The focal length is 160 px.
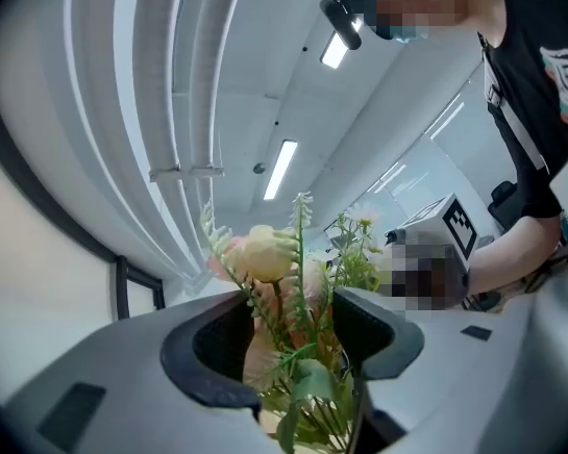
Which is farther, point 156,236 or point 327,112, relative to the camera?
point 327,112

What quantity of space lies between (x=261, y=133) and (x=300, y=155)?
0.99 meters

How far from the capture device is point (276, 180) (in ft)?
7.91

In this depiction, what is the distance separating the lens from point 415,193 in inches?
79.22

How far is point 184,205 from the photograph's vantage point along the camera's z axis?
1.04 m

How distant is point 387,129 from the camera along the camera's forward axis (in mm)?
1997

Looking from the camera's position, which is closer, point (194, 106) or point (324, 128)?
point (194, 106)

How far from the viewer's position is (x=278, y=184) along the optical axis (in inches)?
99.65

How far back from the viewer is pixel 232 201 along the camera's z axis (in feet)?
10.63

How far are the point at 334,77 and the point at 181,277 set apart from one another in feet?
10.92

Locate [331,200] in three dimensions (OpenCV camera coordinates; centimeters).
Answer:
(113.9, -62.9, 358.5)

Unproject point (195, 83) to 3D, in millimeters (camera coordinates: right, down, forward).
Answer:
(-347, -535, 417)

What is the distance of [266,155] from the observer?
8.219 ft

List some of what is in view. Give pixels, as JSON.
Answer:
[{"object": "yellow rose", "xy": [263, 253]}]

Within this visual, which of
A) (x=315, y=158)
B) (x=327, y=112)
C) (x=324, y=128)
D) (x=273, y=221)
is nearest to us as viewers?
(x=327, y=112)

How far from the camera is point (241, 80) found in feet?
4.30

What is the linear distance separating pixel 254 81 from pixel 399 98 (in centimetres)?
215.1

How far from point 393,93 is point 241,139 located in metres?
2.49
